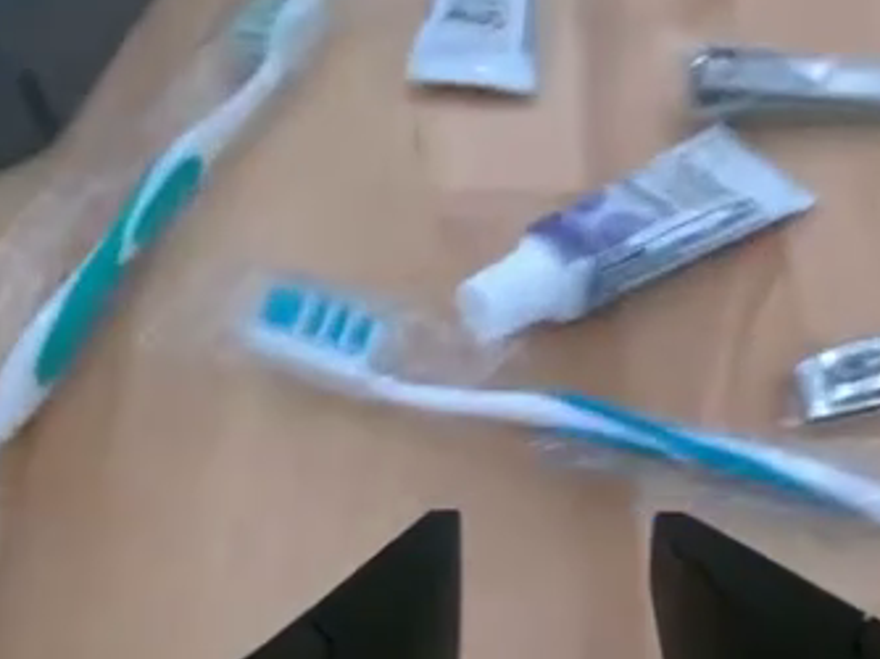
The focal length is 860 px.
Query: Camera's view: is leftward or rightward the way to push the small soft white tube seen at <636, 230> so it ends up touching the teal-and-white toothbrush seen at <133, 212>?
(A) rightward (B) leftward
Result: B
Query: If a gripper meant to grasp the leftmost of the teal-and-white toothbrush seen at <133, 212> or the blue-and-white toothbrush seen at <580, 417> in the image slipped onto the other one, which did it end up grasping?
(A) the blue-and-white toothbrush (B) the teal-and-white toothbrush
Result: A
